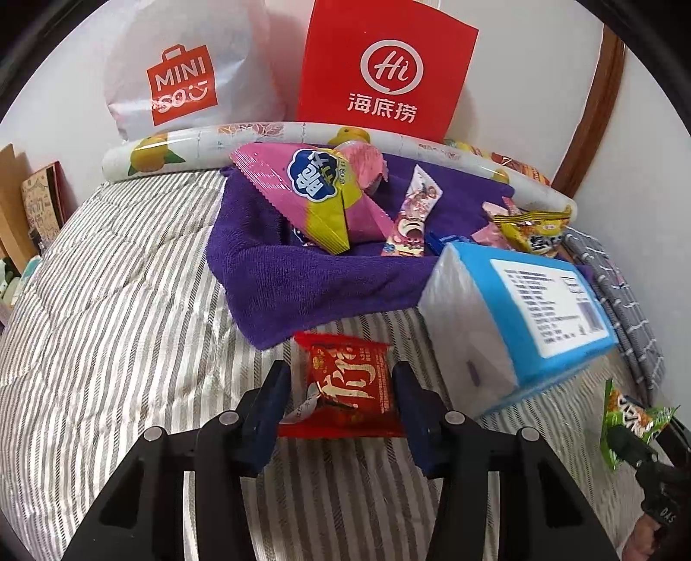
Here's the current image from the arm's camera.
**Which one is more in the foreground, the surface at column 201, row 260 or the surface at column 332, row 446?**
the surface at column 332, row 446

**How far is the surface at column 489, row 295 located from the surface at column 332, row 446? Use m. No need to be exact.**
0.10 metres

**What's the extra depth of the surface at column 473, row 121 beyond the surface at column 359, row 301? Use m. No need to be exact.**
0.24 metres

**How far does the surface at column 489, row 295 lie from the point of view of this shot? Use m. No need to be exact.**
0.11 metres

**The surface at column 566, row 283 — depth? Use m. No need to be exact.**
0.14 metres

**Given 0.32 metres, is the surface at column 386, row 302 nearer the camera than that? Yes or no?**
yes

